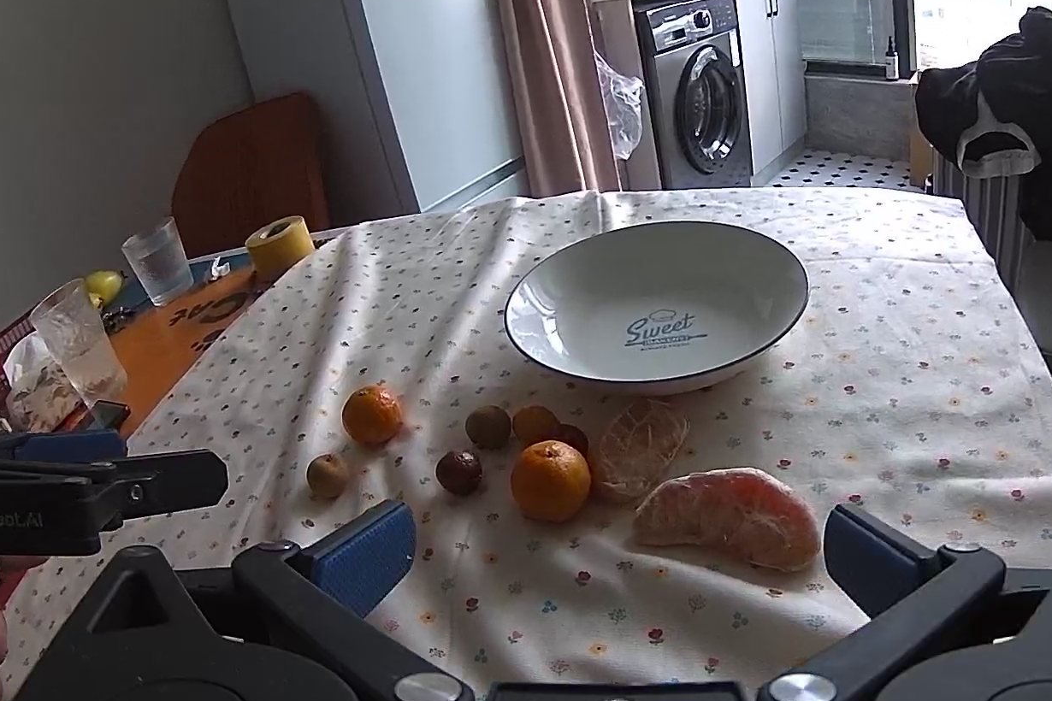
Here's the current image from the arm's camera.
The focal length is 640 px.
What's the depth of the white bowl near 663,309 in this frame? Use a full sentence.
The range from the camera to the white bowl near 663,309 is 44.3 cm.
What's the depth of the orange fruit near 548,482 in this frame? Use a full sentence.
The range from the camera to the orange fruit near 548,482 is 29.6 cm.
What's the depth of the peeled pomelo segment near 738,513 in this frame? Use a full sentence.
The range from the camera to the peeled pomelo segment near 738,513 is 27.8 cm.
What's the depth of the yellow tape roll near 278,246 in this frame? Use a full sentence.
The range from the camera to the yellow tape roll near 278,246 is 63.1 cm.
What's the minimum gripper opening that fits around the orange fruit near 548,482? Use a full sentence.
Edge to edge, the orange fruit near 548,482 spans 3.9 cm.
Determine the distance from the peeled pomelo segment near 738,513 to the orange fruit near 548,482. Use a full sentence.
As the crow flies, the peeled pomelo segment near 738,513 to the orange fruit near 548,482 is 9.0 cm.
